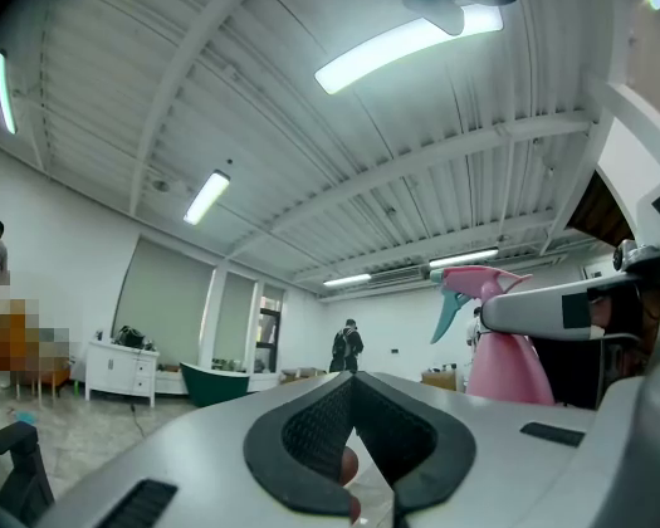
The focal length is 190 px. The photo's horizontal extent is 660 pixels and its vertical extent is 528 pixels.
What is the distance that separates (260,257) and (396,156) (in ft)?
11.01

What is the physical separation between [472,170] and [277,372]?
5.43 metres

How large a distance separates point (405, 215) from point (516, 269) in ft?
9.66

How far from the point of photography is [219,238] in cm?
345.9

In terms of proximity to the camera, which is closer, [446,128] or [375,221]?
[446,128]

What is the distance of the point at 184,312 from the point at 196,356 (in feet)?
2.82

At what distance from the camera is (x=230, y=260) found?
3.98m

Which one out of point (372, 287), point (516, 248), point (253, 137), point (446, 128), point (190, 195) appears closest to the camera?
point (446, 128)

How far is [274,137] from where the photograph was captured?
1.65 metres

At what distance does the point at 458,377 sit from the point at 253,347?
4524 millimetres

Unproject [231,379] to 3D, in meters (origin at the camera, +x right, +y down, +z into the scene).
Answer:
(-1.685, 1.886, 2.719)

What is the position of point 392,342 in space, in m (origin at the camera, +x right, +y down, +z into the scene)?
(1.509, 1.919, 4.219)

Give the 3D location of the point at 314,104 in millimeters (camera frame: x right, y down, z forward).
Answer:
(-155, -1335, 1355)

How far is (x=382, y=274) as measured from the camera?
4108 millimetres

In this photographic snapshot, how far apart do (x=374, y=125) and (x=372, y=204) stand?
3.550 ft

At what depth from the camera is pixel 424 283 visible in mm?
3911

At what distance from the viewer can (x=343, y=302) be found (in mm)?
5417

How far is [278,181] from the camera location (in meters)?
2.17

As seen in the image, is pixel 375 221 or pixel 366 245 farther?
pixel 366 245

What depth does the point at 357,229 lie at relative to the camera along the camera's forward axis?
9.838 feet

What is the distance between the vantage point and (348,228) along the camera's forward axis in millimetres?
2982

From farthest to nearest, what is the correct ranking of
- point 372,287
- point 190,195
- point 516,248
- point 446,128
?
point 372,287 > point 516,248 > point 190,195 > point 446,128

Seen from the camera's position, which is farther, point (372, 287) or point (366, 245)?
point (372, 287)
